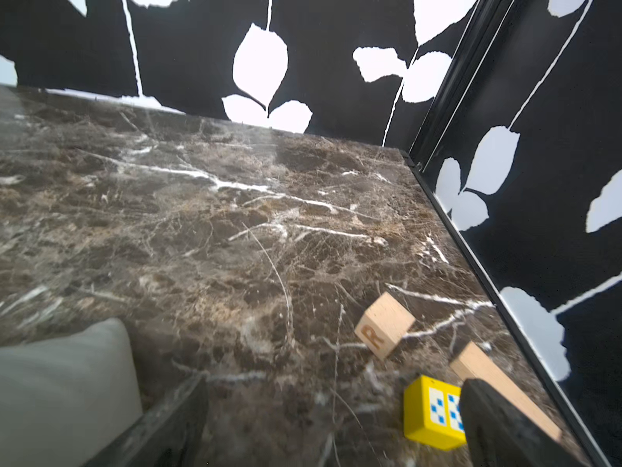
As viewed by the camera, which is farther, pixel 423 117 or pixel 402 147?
pixel 402 147

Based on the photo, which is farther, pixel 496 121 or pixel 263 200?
pixel 496 121

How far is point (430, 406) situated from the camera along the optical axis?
0.155m

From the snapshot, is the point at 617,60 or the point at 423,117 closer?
the point at 617,60

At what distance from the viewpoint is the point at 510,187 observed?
336mm

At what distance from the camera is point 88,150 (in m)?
0.300

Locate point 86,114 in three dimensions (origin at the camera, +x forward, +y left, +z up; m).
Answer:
(0.344, 0.272, 0.135)

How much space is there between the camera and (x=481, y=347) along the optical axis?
0.222m

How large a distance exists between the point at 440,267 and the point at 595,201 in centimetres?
16.2

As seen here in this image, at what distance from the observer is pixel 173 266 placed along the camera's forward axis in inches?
8.84

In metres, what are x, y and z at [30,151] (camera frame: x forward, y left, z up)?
(0.283, 0.276, 0.075)

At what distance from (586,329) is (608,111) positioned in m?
0.203

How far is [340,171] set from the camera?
14.86 inches

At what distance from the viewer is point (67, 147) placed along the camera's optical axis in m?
0.298

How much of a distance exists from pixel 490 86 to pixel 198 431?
1.626 feet

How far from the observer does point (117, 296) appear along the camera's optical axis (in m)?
0.199

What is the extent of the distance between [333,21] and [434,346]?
1.332 feet

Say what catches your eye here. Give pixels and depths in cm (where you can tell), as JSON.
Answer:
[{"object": "wooden bar", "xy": [485, 372]}, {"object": "yellow block", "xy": [431, 412], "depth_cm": 15.3}, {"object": "lettered wooden cube", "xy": [385, 329], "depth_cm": 18.6}]
